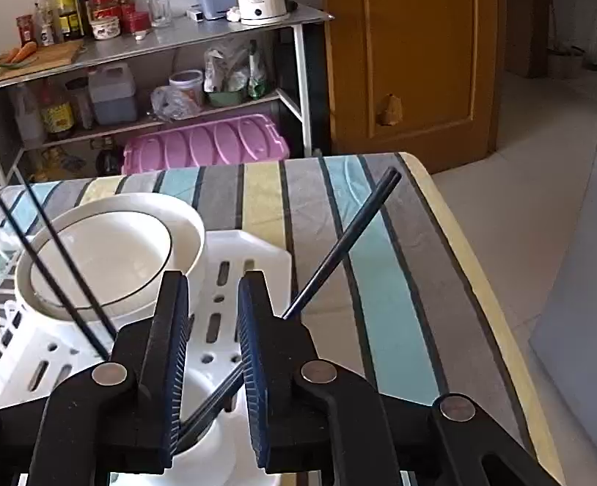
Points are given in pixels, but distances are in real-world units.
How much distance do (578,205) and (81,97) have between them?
79.19 inches

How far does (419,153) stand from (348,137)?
0.348m

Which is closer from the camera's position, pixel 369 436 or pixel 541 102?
pixel 369 436

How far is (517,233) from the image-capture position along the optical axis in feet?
5.030

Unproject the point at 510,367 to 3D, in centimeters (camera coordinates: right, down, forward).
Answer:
(16.7, 10.0, 31.6)

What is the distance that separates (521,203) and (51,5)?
1942 millimetres

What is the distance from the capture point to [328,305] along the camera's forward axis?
383 mm

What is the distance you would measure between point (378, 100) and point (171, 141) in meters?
0.759

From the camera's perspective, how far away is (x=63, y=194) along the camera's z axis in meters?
0.532

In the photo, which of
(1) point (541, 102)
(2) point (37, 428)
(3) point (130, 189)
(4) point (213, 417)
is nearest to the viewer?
(2) point (37, 428)

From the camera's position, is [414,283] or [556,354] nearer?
[414,283]

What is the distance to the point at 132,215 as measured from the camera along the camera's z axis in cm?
36.4

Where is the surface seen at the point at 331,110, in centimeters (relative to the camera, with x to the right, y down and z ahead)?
(12.1, -45.2, 152.3)

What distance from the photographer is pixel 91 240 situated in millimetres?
357

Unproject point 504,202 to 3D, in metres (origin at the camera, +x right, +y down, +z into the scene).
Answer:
(0.840, -0.132, 1.689)

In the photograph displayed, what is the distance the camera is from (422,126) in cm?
169.9

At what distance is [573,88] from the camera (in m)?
2.609

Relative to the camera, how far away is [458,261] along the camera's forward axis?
0.414 m

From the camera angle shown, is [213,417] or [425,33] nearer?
[213,417]

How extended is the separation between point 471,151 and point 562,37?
6.046ft

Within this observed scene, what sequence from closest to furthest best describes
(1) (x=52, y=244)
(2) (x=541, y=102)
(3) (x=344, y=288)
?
(1) (x=52, y=244) → (3) (x=344, y=288) → (2) (x=541, y=102)

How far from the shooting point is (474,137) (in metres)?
1.828

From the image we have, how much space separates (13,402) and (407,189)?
0.452 meters
